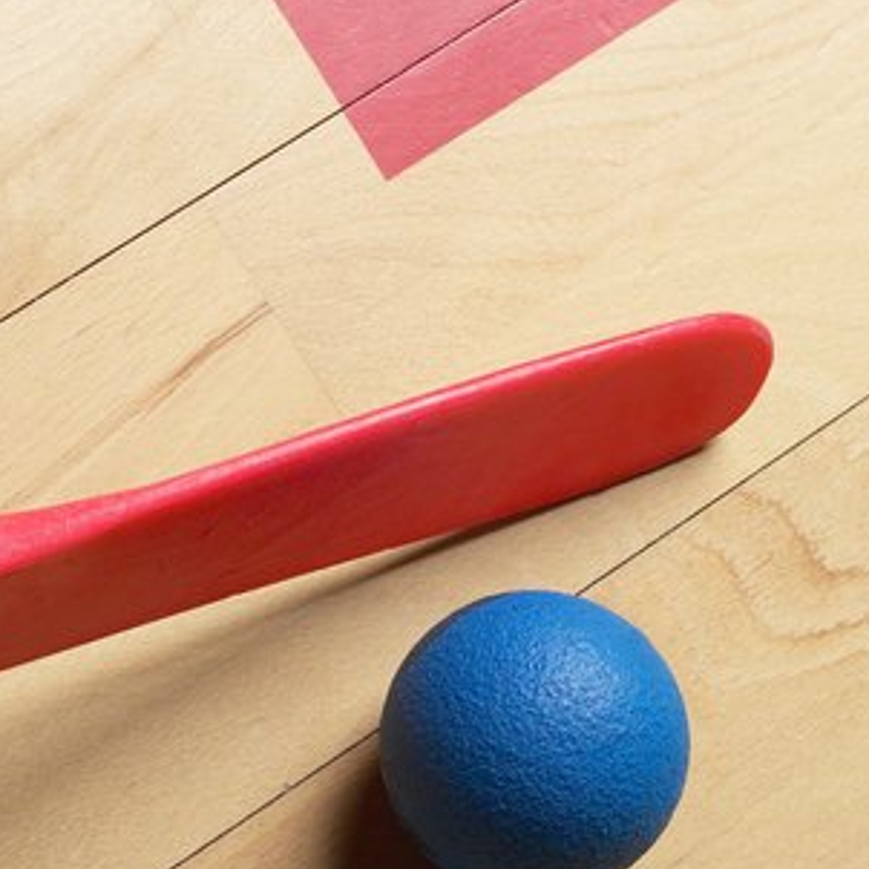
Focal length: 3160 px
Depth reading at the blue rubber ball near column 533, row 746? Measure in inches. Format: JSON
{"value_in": 28.1}
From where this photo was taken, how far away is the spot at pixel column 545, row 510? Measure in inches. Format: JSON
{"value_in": 31.6}
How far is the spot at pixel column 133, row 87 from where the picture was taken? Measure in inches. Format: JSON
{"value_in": 32.0}
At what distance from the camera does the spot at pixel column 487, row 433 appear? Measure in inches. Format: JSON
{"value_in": 29.7}
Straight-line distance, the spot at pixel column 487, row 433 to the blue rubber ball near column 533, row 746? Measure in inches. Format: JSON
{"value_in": 3.2}
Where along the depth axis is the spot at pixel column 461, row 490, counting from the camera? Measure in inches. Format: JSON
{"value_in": 30.4}
